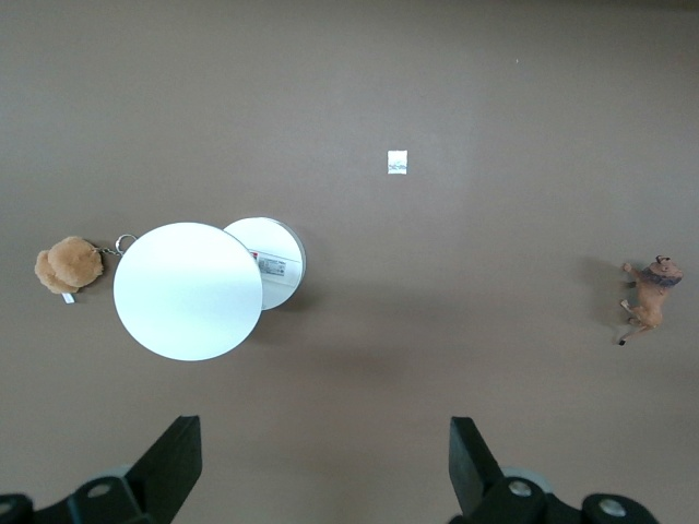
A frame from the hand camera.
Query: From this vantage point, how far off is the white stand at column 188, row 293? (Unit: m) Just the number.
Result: 0.344
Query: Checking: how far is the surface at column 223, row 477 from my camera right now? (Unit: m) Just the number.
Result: 0.603
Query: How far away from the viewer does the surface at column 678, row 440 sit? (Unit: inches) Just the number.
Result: 23.4
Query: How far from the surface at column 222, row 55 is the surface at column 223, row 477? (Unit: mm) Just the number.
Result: 573
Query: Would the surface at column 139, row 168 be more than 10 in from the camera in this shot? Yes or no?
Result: Yes.
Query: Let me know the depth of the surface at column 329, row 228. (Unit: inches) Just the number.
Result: 21.9
